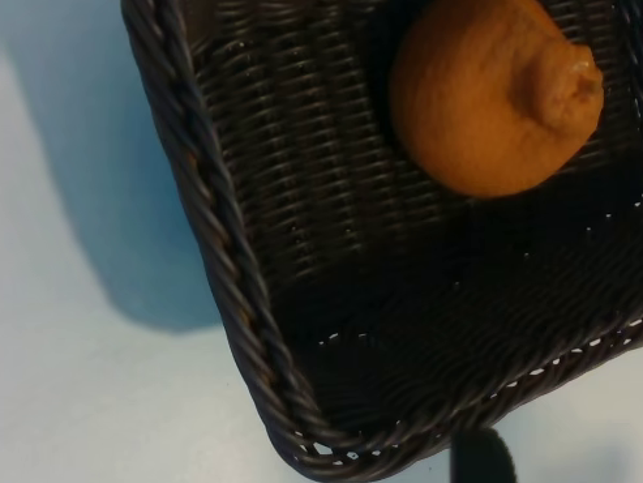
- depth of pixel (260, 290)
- ~15.6 centimetres
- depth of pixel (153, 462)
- ~21.1 centimetres
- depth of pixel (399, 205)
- ~22.7 centimetres
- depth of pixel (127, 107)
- ~19.7 centimetres
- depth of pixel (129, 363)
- ~20.5 centimetres
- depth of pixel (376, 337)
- ~21.5 centimetres
